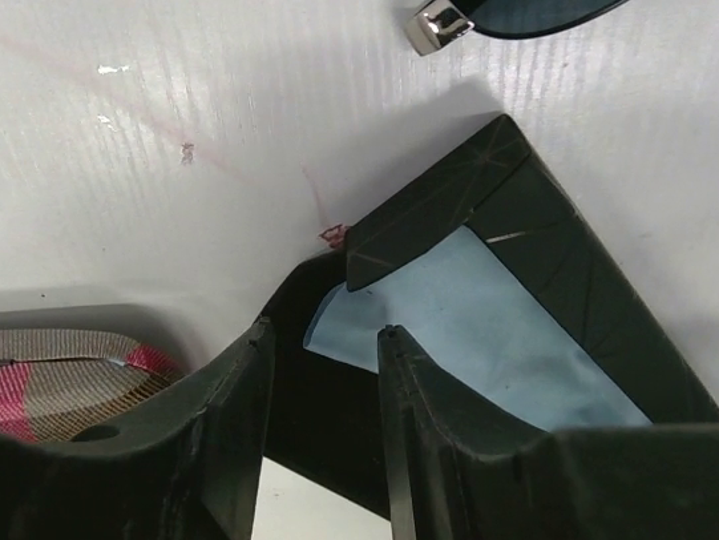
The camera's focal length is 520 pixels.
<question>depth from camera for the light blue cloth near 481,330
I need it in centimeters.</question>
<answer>roughly 15.9 cm</answer>
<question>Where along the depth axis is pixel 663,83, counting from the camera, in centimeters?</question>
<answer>roughly 12.5 cm</answer>
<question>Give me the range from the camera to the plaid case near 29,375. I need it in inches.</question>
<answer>roughly 5.6 in</answer>
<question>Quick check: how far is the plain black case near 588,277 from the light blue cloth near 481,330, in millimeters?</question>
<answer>roughly 43 mm</answer>
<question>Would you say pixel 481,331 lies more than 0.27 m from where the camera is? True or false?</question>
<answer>false</answer>
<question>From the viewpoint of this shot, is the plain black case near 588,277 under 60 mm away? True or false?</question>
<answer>false</answer>
